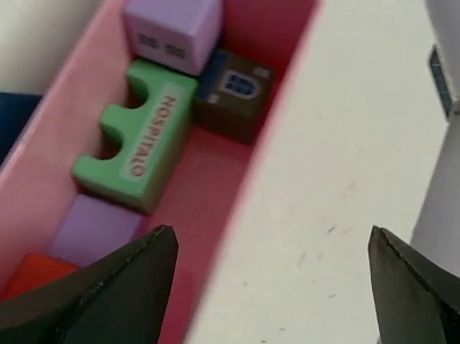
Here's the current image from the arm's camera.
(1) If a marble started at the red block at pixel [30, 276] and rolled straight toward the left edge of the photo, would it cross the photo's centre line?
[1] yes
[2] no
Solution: [2]
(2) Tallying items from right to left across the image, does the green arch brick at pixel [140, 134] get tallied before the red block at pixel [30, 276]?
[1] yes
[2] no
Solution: [1]
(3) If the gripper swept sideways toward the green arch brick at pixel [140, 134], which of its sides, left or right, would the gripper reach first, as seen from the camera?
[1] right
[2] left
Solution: [1]
